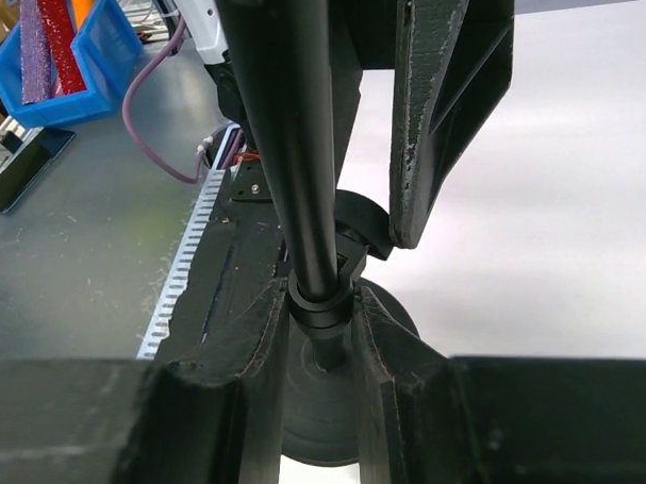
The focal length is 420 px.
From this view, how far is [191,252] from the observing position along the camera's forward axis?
482 mm

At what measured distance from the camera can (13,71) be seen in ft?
2.20

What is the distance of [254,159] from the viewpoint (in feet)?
1.75

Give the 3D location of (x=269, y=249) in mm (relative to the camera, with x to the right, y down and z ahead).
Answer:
(-59, 8, 461)

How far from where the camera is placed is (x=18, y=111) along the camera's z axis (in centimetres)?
65.2

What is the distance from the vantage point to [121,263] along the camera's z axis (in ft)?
1.63

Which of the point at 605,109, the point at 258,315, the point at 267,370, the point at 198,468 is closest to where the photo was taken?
the point at 198,468

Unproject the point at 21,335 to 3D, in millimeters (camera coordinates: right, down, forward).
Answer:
(-341, 106, 472)

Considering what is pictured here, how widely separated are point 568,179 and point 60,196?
2.141ft

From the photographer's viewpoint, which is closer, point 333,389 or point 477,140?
point 333,389

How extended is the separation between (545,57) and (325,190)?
0.59m

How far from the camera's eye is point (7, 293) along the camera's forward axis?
51.3cm

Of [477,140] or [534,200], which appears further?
[477,140]

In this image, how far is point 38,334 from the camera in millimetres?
467

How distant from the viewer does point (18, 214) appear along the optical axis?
1.943 feet

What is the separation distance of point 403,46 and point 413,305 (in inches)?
11.96

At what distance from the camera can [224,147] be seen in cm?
57.7

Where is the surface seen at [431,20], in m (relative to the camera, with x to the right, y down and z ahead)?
(0.029, -0.058, 0.109)

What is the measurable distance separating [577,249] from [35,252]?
630 millimetres

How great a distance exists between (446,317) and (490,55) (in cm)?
27.1

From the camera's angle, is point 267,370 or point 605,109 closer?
point 267,370

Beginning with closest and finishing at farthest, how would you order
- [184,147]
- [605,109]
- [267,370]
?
[267,370] → [605,109] → [184,147]

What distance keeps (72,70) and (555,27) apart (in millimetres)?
718
